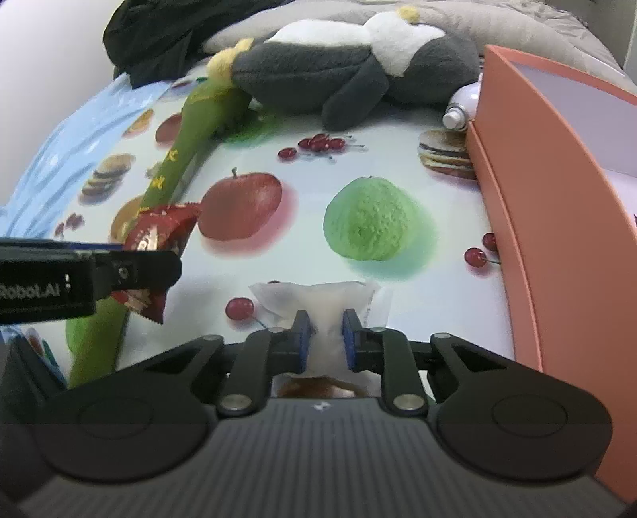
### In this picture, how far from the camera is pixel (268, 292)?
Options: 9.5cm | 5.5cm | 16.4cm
16.4cm

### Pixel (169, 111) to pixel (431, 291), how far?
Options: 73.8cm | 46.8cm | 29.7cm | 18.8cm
46.8cm

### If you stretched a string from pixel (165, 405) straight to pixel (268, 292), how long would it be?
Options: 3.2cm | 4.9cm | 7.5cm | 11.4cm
11.4cm

